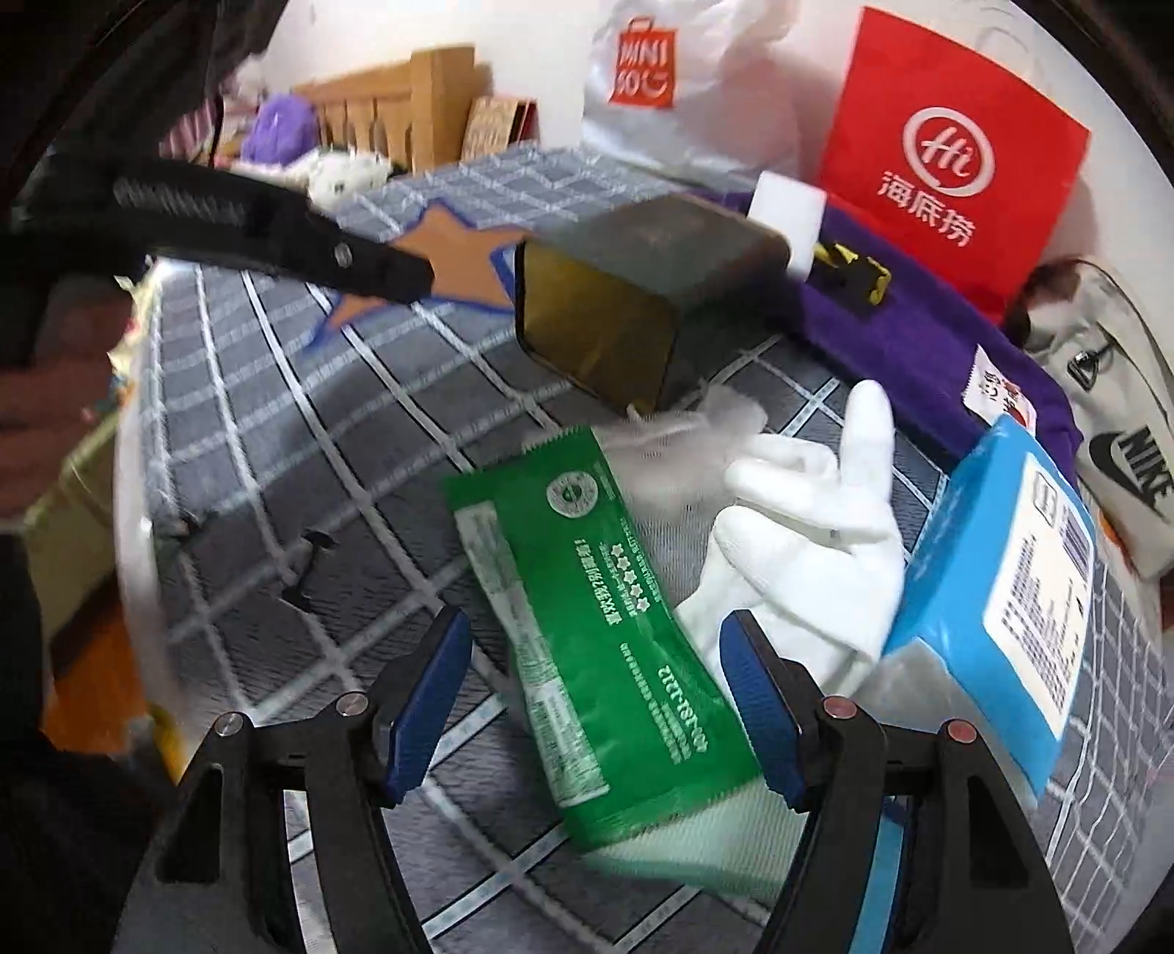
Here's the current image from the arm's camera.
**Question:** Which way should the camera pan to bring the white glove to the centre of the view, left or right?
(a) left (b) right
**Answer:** (b)

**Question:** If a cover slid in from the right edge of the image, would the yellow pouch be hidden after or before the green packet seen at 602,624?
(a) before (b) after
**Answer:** (a)

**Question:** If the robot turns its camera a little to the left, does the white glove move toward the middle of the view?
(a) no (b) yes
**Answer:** (a)

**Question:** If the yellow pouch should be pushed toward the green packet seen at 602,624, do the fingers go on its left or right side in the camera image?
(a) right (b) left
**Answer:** (a)

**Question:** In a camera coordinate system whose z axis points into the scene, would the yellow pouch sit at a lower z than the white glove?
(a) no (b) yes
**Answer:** (a)

